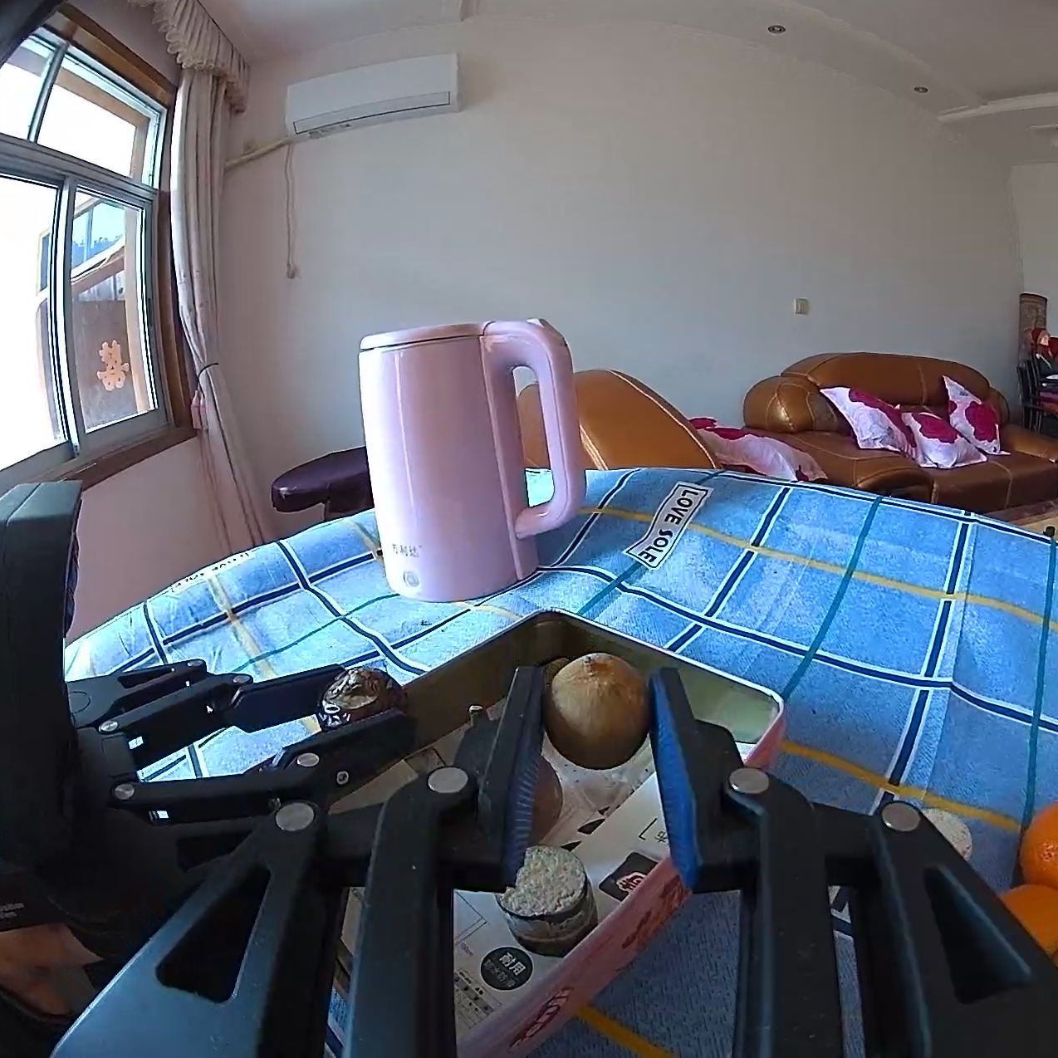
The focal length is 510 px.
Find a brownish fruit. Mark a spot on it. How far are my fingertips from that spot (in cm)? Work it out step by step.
Where the fingertips would meet: pixel (596, 691), depth ~ 12.9 cm
Brownish fruit: pixel (596, 711), depth ~ 10.4 cm
Ahead = object depth - fingertip depth = 10.4 - 12.9 = -2.5 cm
Right of the fingertips ~ 0.0 cm
Down from the fingertips ~ -0.3 cm
Distance = sqrt(ahead**2 + right**2 + down**2) = sqrt((-2.5)**2 + 0.0**2 + (-0.3)**2) = 2.5 cm
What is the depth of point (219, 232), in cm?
151.5
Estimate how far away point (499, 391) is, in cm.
36.6
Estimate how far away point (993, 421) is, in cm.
223.3
